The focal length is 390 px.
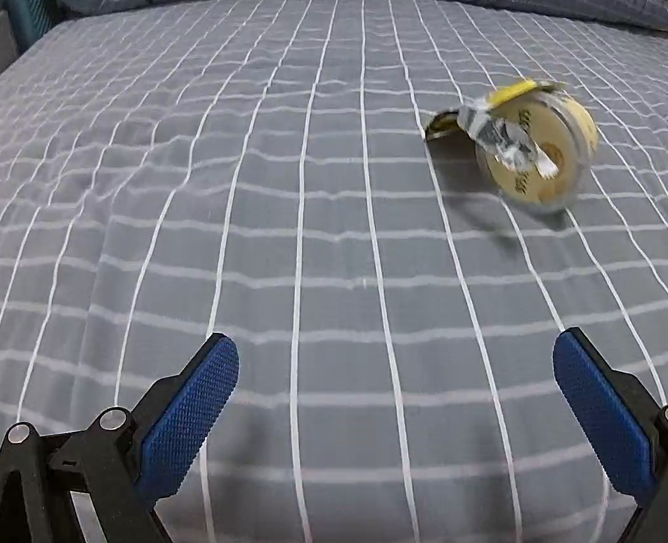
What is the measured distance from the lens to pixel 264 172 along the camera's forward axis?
0.283m

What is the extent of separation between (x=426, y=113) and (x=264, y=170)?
161 mm

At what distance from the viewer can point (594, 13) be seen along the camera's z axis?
0.598 meters

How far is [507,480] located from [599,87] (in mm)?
503

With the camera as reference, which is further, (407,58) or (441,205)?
(407,58)

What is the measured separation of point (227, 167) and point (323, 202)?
8.4 centimetres

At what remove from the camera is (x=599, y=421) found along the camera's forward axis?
7.5cm

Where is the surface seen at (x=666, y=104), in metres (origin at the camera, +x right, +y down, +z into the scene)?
(0.472, -0.233, 0.375)

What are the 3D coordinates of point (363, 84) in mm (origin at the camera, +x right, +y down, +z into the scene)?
(26, -194, 376)

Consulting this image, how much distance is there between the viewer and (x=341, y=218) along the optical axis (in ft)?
0.851

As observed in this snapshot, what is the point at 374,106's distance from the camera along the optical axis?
13.52 inches

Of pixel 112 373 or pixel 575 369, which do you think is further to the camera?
pixel 112 373

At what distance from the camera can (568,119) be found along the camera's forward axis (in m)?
0.198

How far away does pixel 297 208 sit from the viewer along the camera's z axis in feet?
0.867

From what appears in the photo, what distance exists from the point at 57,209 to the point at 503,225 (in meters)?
0.353

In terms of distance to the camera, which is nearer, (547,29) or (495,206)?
(495,206)

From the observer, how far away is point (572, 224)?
0.801 ft

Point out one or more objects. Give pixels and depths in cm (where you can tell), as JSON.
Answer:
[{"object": "yellow cup", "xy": [545, 154]}, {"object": "grey checked bed", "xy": [206, 195], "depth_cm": 26.8}]
